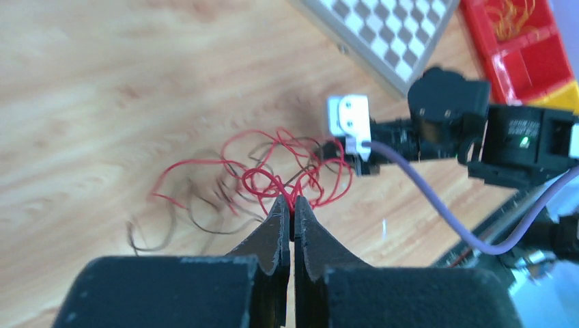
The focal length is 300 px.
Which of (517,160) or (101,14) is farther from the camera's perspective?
(101,14)

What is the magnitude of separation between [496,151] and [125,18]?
477mm

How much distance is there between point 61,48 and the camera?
35.9cm

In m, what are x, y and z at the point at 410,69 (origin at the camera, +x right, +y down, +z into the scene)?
(0.212, -0.178, 0.539)

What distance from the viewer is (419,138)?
32.8cm

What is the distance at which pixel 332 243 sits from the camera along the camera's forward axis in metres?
0.087

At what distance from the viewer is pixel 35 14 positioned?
35.3 centimetres

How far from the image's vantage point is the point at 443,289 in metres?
0.032

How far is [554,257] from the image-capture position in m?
0.641

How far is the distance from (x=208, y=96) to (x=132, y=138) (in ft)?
0.377

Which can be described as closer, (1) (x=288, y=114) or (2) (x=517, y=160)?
(2) (x=517, y=160)

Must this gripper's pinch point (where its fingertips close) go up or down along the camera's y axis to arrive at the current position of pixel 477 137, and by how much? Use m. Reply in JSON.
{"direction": "up", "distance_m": 0.047}

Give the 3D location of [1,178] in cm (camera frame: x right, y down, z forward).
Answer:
(-32.7, 1.3, 32.6)

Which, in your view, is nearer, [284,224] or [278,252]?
[278,252]

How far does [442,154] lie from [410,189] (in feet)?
0.723

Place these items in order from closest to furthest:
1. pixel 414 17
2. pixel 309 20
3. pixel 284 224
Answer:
pixel 284 224, pixel 309 20, pixel 414 17

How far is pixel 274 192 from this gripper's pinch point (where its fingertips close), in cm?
29.3

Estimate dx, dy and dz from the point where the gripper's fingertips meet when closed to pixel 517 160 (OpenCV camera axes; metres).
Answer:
(0.218, -0.024, 0.134)

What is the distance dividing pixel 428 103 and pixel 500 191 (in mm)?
496

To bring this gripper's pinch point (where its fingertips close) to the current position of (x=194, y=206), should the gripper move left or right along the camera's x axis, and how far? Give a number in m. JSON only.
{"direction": "left", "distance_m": 0.134}

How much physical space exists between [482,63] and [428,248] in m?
0.431

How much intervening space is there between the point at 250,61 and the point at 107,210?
283 millimetres

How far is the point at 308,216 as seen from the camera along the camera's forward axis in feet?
0.367

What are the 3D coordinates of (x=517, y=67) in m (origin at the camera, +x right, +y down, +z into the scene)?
(0.534, -0.238, 0.701)

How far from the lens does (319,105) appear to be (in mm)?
487

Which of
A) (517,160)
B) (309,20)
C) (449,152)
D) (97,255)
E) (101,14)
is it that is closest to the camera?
(517,160)

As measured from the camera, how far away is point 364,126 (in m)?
0.302
